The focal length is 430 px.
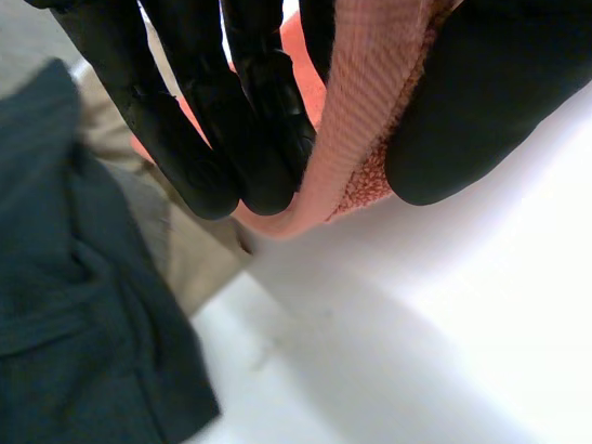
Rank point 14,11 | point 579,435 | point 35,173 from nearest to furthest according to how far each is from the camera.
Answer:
point 579,435
point 35,173
point 14,11

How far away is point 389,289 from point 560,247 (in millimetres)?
106

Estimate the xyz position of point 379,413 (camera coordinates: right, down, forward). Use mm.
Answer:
(48, 109, 241)

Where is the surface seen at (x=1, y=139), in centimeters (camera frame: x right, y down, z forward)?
(-24.9, -7.0, 36.8)

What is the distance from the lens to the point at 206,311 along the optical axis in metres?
0.298

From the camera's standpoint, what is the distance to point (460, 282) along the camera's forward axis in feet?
0.844

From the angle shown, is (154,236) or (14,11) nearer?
(154,236)

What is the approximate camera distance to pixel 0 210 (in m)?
0.301

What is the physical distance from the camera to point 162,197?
0.369m

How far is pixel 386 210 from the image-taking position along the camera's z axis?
291 millimetres

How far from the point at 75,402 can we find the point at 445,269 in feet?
0.783

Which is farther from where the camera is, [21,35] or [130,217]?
[21,35]

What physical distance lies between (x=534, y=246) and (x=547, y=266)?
14 mm

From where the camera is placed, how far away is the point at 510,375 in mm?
231

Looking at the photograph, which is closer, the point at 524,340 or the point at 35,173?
the point at 524,340

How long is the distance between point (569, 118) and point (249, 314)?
257 mm

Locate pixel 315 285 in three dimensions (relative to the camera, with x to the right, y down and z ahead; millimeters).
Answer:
(13, 42, 282)

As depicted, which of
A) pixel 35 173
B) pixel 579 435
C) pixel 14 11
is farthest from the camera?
pixel 14 11

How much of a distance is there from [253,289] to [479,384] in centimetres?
15.2

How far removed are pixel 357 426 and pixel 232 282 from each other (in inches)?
4.92

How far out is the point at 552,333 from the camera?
0.233 metres

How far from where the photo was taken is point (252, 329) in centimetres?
28.2

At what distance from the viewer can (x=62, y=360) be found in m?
0.264
